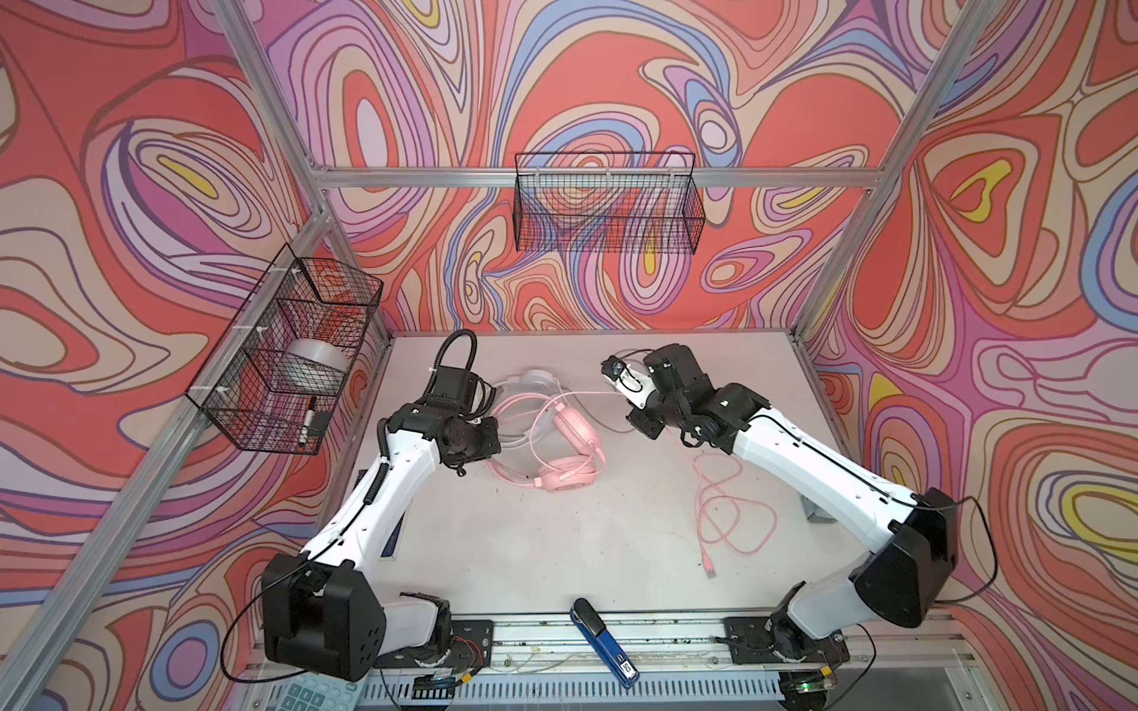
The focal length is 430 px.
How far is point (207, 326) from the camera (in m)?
0.66
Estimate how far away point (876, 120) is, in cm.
86.2
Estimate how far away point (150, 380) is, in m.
0.57
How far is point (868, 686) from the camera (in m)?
0.69
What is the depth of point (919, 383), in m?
0.84
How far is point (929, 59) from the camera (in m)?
0.79
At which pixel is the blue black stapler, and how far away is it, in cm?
(618, 660), 69.3 cm
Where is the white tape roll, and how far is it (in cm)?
(305, 364), 71.1 cm
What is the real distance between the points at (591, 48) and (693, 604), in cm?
102.8
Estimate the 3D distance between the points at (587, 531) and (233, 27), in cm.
107.0
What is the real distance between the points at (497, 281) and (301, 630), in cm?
88.9
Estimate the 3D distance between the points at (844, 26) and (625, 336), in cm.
78.0
